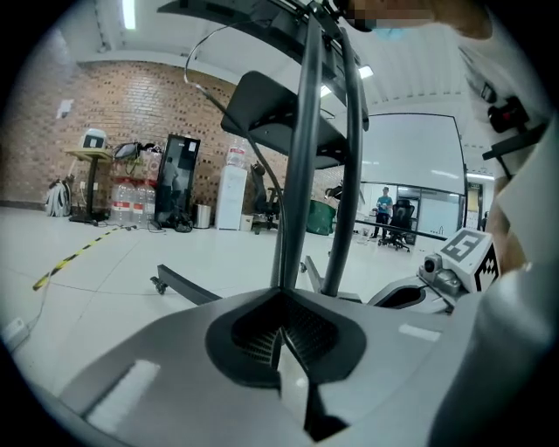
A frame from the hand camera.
Quick one: depth of the spot at (307, 106)?
Answer: Somewhere near 20cm.
What's the distance to the spot at (274, 158) from the camera position?
Answer: Depth: 232cm.
between the spot at (345, 285) and the spot at (193, 191) which is further from camera
Answer: The spot at (193, 191) is the farther one.
Is the spot at (178, 145) more in the foreground than the spot at (382, 246)? (yes/no)
Answer: Yes
